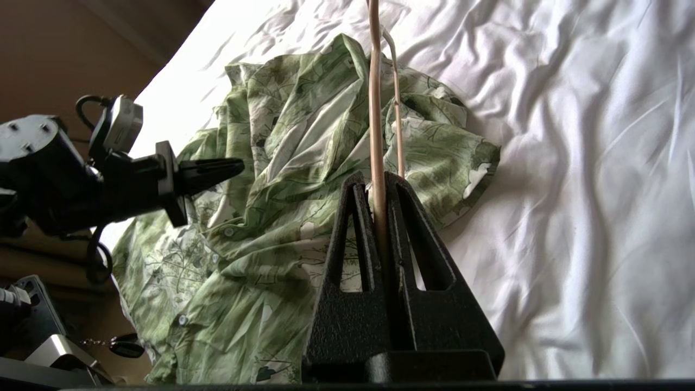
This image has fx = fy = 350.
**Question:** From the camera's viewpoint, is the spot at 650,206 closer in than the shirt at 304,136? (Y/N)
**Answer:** Y

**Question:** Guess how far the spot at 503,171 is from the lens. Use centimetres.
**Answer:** 36.7 cm.

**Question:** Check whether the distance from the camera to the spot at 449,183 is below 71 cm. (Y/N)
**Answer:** Y

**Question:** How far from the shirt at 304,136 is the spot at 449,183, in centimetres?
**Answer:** Close to 23.6 cm.

